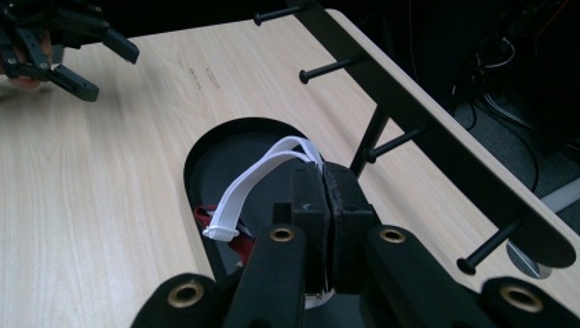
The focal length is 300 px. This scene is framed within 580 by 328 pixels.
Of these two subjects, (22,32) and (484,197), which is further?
(22,32)

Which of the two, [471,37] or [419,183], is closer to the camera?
[419,183]

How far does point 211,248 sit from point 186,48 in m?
0.351

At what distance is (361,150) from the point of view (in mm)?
244

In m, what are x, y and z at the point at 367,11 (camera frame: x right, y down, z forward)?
(0.370, -0.731, 1.433)

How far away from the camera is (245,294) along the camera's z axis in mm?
54

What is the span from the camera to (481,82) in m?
1.449

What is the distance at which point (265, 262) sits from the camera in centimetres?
6.2

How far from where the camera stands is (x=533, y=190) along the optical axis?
125.8cm

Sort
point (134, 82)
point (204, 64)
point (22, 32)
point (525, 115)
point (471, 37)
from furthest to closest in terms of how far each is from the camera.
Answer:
1. point (525, 115)
2. point (471, 37)
3. point (204, 64)
4. point (134, 82)
5. point (22, 32)

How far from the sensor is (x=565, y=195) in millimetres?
1173

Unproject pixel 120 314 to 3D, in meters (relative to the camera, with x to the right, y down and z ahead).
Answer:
(-0.148, 0.132, 0.258)

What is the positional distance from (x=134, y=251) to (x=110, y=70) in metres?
0.294

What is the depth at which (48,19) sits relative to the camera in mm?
313

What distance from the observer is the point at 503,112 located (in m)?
1.530

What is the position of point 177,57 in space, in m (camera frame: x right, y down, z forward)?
(-0.181, -0.171, 0.476)

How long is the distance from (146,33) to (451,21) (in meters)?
1.158

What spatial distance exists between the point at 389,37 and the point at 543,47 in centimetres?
66.3

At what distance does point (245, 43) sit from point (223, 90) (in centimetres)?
12.7

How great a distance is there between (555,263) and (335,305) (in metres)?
0.183

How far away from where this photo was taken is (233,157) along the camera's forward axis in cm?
36.8

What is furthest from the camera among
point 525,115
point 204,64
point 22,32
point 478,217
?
point 525,115
